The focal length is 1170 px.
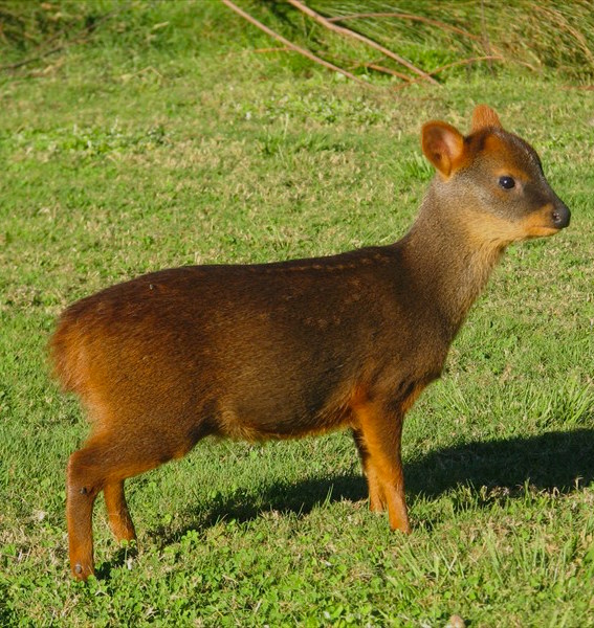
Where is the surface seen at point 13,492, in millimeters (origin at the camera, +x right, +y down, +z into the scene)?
(-1383, 870, 5703)

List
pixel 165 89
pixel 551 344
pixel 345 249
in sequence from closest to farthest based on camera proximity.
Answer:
pixel 551 344
pixel 345 249
pixel 165 89

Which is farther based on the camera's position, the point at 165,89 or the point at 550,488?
the point at 165,89

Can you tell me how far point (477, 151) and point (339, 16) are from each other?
25.4ft

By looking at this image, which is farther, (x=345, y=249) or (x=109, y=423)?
(x=345, y=249)

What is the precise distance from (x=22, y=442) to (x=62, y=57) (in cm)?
822

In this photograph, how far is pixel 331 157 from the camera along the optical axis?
10258 millimetres

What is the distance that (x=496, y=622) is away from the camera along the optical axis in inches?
158

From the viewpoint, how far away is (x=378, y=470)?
16.6 feet

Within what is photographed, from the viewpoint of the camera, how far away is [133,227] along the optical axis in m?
9.29

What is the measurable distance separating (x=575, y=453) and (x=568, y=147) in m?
5.01

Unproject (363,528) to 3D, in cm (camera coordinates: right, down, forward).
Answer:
(28, 92, 505)

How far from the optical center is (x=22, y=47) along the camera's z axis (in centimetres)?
1369

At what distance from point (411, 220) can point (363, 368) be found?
4344 millimetres

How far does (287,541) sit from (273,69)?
8.52 m

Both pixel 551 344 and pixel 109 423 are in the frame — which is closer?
pixel 109 423

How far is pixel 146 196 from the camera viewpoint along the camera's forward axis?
988 cm

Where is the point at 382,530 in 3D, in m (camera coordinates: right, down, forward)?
(0.37, 0.92, 5.00)

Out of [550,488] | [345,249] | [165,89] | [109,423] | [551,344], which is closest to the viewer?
[109,423]

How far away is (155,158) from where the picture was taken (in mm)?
10516

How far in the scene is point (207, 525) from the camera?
530cm

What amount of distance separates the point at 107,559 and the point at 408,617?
144 cm

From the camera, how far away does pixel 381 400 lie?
4973mm
